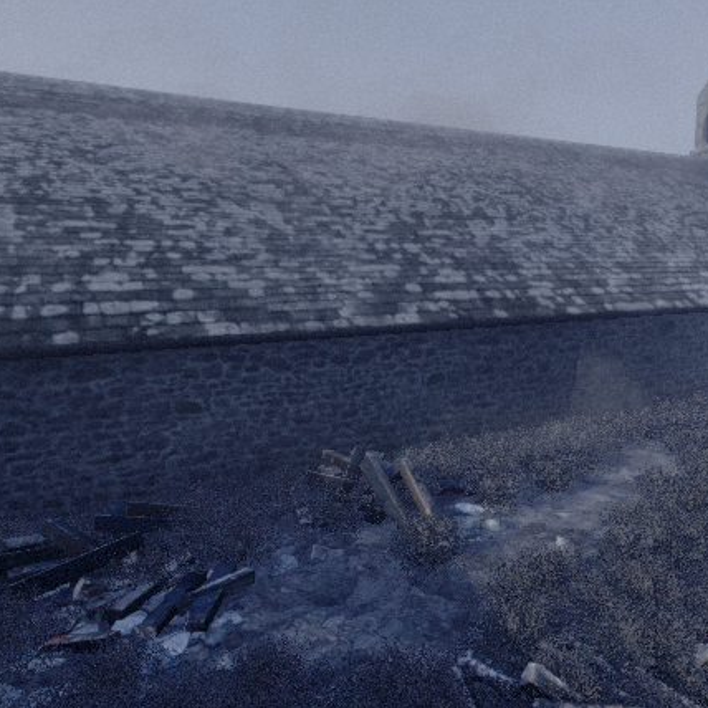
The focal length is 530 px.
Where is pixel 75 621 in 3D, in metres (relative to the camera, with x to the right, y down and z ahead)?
(-2.85, 2.78, 5.80)

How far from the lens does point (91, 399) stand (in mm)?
8721

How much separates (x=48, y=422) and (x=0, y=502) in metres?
1.30

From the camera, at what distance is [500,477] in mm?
9012

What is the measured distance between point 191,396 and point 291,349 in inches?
73.1

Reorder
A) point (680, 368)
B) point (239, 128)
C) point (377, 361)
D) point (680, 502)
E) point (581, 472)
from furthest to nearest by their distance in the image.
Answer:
point (239, 128), point (680, 368), point (377, 361), point (581, 472), point (680, 502)

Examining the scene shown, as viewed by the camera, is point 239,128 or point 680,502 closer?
point 680,502

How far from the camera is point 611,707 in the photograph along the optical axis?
11.2 ft

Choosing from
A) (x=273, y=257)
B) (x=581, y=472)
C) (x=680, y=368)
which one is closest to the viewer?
(x=581, y=472)

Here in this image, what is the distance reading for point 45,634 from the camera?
17.5 feet

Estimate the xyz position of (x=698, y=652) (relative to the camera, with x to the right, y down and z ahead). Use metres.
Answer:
(2.76, 2.39, 3.88)

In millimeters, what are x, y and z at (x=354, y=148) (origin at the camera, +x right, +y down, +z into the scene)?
(111, -5956, 15605)

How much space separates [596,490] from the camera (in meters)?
8.39

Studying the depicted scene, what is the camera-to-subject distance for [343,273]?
11.0 meters

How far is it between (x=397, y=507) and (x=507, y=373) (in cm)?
501

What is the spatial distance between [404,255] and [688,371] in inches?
335

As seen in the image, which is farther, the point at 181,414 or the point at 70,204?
the point at 70,204

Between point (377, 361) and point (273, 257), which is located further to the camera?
point (273, 257)

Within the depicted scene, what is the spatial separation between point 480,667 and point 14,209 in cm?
1072

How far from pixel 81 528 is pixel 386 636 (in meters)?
4.71

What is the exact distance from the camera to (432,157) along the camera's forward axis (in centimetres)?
1620

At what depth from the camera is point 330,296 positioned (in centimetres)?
1040

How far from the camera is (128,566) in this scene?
6.56 m
